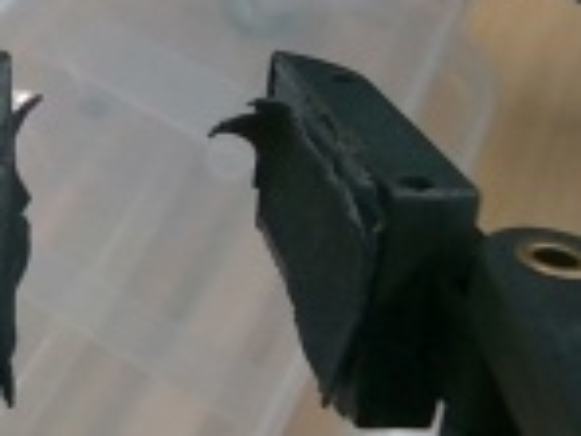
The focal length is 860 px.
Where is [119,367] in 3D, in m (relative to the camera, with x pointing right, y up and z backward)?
(-0.068, -0.059, -0.338)

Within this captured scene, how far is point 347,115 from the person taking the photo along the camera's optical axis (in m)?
0.10

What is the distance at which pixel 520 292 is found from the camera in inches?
3.06

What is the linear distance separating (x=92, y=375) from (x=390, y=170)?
0.27m

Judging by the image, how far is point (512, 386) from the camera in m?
0.07

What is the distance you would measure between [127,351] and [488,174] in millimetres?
216

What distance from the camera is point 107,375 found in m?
0.33

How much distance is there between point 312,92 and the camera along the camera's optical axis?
105 mm

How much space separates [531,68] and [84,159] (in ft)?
0.90

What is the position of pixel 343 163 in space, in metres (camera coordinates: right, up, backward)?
(0.005, 0.006, -0.094)

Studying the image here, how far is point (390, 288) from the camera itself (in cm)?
8.8

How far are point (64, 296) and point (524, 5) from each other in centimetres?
35.8

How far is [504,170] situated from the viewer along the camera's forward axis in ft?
1.54

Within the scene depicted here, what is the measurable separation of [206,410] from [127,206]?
0.10 metres

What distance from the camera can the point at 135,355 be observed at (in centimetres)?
34.3

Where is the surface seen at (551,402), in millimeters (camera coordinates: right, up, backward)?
(18, -13, -68)

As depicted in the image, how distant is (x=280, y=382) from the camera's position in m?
0.36
